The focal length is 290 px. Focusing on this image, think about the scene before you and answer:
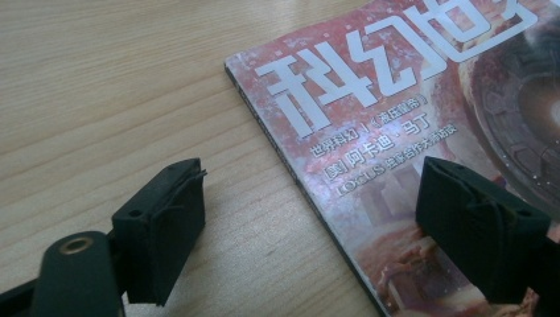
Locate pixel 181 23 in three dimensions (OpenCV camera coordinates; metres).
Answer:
(-0.051, -0.071, 0.149)

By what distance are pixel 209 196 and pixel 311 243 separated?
0.041 meters

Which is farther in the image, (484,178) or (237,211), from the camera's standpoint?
(237,211)

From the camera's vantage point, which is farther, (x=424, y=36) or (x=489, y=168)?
(x=424, y=36)

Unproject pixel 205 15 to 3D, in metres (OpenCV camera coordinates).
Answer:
(-0.040, -0.077, 0.153)

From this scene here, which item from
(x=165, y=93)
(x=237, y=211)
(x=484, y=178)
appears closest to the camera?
(x=484, y=178)

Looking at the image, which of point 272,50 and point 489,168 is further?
point 272,50

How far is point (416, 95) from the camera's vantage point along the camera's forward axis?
0.416ft

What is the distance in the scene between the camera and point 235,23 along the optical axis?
0.152 meters

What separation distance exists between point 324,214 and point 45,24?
164 mm

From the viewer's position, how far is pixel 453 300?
9.1cm

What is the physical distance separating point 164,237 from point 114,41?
4.68 inches

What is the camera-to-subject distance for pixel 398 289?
9.2cm

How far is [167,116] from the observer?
0.122 m

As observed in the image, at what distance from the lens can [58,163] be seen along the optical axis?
110 mm

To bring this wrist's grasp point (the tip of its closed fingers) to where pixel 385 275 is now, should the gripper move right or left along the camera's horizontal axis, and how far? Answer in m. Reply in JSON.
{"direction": "right", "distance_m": 0.025}

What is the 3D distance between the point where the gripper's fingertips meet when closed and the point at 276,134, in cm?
2.1

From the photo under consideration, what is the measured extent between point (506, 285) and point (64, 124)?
155 millimetres

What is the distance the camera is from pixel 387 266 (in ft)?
0.313

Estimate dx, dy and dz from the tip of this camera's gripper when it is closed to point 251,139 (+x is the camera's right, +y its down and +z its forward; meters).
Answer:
(-0.022, -0.016, 0.006)

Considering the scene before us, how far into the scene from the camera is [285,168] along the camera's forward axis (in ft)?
0.377

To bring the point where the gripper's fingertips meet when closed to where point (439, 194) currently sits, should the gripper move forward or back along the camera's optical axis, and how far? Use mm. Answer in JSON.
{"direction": "back", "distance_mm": 33}

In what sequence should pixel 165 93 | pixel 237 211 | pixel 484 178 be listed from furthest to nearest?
1. pixel 165 93
2. pixel 237 211
3. pixel 484 178

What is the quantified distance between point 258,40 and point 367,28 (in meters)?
0.056

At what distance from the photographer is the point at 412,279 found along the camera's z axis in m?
0.094

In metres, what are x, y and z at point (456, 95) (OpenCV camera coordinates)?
(0.079, -0.028, 0.128)

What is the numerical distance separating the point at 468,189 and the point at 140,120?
11.9 centimetres
